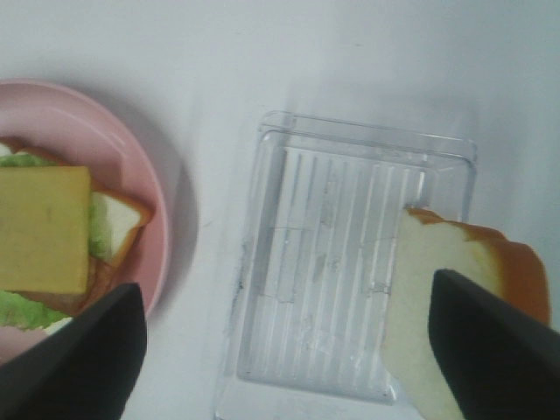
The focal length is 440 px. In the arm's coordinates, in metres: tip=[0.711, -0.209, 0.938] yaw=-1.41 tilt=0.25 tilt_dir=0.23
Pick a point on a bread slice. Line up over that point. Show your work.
Bread slice: at (418, 296)
Spot straight below the gripper: (278, 206)
Error right in the image ≈ 0.084 m
Error up in the image ≈ -0.043 m
Image right, in the arm's axes = (cos(yaw), sin(yaw)) = (cos(-1.41), sin(-1.41)) = (0.160, -0.987)
Image up, in the arm's axes = (-sin(yaw), cos(yaw)) = (0.987, 0.160)
Move = error right × image right + error up × image up = 0.084 × (0.160, -0.987) + (-0.043) × (0.987, 0.160) = (-0.029, -0.090) m
Target = tip + move = (0.711, -0.209) + (-0.029, -0.090) = (0.682, -0.299) m
Length of the move = √((-0.029)² + (-0.090)²) = 0.095 m
Lined up before moving (within 0.02 m)? 0.095 ≥ 0.02, so no
